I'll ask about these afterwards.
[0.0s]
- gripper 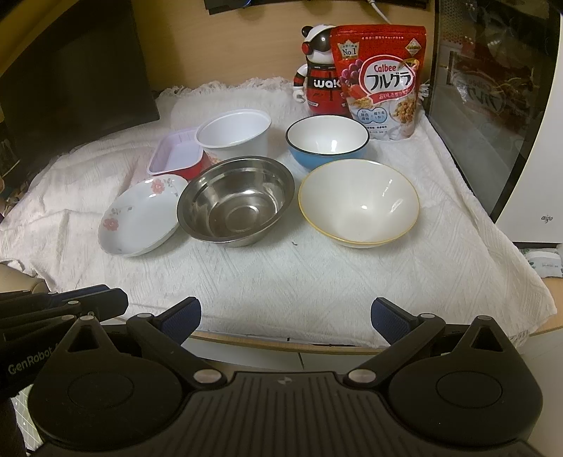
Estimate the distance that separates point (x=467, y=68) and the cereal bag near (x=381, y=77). 0.19 metres
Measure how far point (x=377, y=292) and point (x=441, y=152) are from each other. 0.32 metres
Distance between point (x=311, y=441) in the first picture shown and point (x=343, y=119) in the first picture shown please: 0.50 metres
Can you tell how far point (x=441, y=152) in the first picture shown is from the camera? 0.42 metres
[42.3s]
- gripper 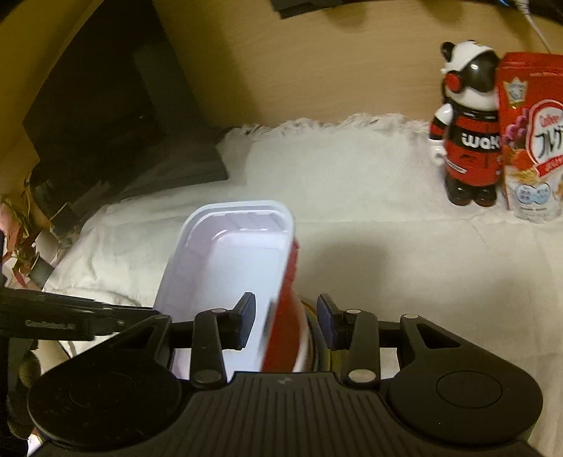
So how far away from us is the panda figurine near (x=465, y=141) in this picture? 0.27 metres
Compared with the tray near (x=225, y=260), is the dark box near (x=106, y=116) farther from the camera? yep
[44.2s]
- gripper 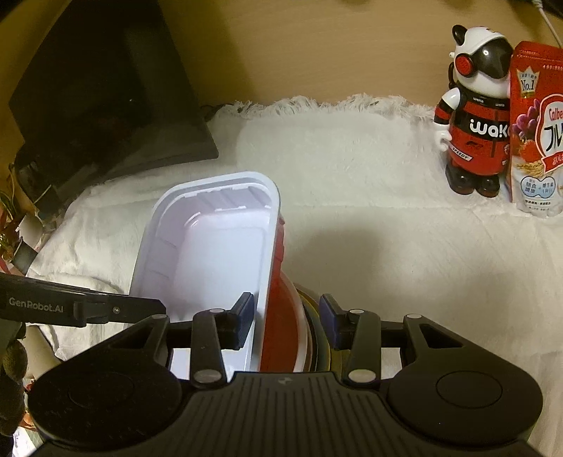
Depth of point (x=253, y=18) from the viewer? 0.32 metres
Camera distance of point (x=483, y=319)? 0.22 metres
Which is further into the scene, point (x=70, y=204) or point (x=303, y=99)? point (x=70, y=204)
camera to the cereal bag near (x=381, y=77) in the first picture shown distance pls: 0.43 metres
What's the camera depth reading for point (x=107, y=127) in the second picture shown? 0.43 metres
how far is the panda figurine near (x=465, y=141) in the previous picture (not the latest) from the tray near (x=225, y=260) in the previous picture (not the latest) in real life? 0.32 metres
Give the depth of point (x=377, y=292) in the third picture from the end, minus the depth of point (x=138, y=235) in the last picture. -0.12 metres
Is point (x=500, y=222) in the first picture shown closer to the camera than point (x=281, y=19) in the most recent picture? yep
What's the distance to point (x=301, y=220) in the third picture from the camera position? 0.38 metres
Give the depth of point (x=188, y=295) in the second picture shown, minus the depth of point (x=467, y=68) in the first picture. -0.15 metres
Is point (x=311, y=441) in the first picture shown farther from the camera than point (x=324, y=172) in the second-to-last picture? nope
